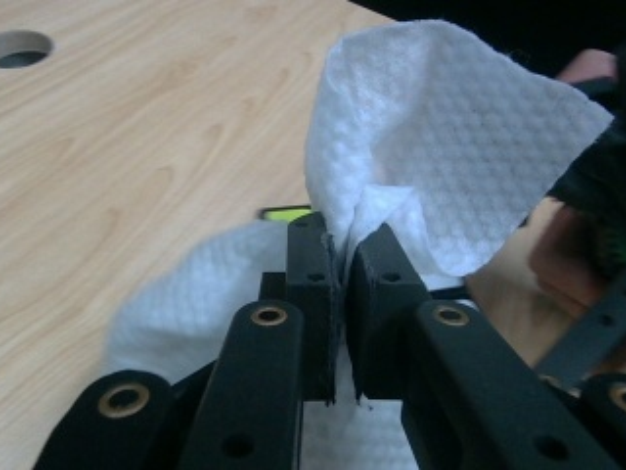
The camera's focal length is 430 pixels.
### Does point (435, 206) fall at a range of less than 270 millimeters from the camera?
yes

### whether point (22, 253) is farther from the viewer than point (218, 414)
yes

### what is distance between point (435, 206) and point (419, 308)
48 millimeters

### Does point (268, 347) appear closer to the camera than point (108, 214) in this picture?
yes

### Find the depth of point (419, 308).
74 millimeters

### i need the depth for point (529, 134)
100 millimeters

